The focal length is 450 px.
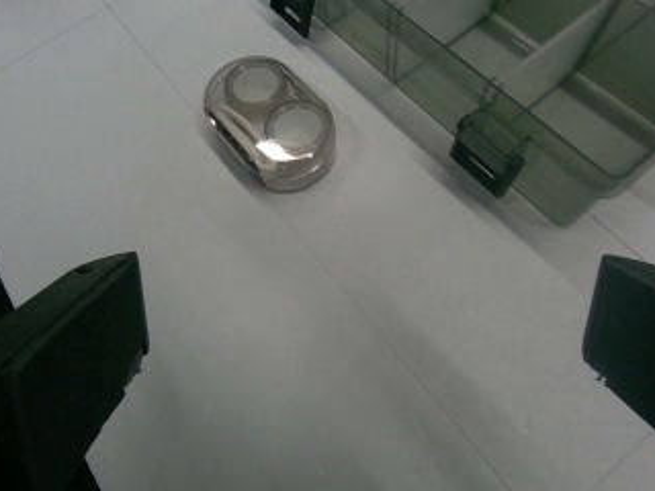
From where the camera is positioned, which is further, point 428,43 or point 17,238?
point 17,238

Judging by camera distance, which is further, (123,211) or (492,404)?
(123,211)

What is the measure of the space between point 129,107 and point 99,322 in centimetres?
16.9

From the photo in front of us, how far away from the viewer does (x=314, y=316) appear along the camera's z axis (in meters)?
0.17

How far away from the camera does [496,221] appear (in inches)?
6.85

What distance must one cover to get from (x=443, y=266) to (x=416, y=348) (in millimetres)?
33

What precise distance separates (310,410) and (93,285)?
102mm

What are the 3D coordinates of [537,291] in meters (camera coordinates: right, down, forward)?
(0.077, 0.017, 0.163)

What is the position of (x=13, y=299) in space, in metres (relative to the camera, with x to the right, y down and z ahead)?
(-0.129, 0.022, 0.180)

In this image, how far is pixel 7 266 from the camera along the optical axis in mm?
185

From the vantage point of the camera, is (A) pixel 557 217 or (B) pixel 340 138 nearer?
(A) pixel 557 217

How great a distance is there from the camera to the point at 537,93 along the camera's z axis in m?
0.18

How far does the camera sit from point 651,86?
0.612ft

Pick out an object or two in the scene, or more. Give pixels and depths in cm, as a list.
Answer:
- black latches [488,152]: 15.8 cm
- case [269,123]: 17.9 cm

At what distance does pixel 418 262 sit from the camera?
0.17 metres

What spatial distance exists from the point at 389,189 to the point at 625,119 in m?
0.10

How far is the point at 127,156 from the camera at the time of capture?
201 mm

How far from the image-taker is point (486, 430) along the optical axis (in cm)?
14.8
